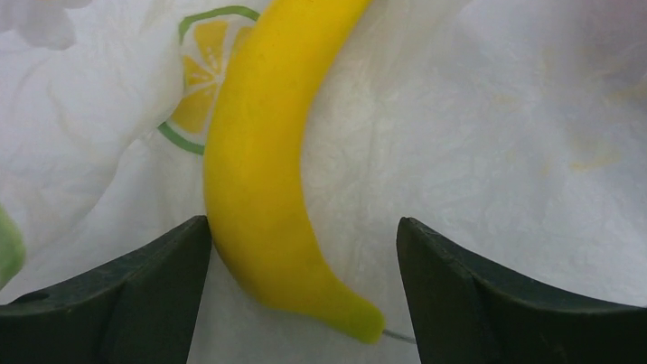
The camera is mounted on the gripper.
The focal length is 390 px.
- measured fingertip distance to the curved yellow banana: 2 centimeters.
